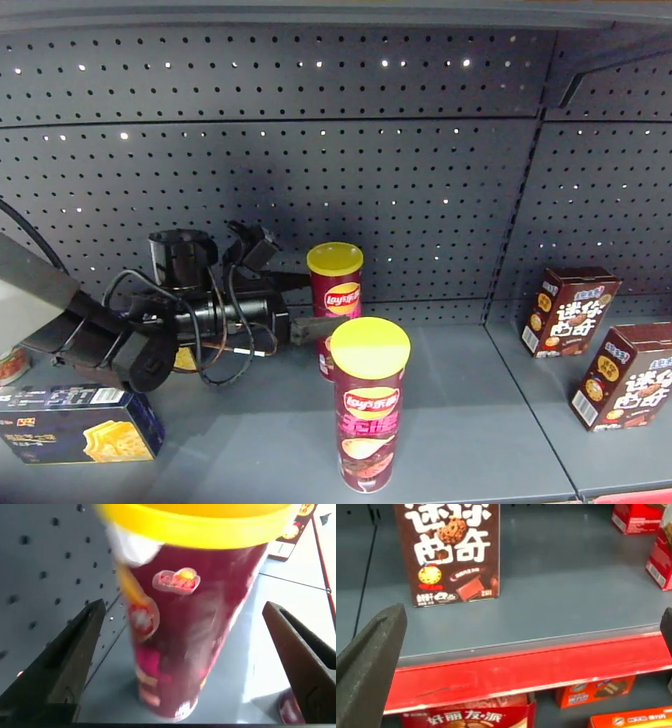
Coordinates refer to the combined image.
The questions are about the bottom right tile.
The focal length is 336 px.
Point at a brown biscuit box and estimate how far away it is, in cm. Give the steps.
Location: (443, 519)
Edges: (398, 524), (499, 524)
Size in pixels = 499 − 398 = 101 px
Physical size ≈ 7.8 cm
Depth = focal length × physical size ÷ size in pixels = 336 × 7.8 ÷ 101 = 25.9 cm
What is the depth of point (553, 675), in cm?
27.0
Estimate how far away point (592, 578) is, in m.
0.333
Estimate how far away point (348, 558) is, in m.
0.383
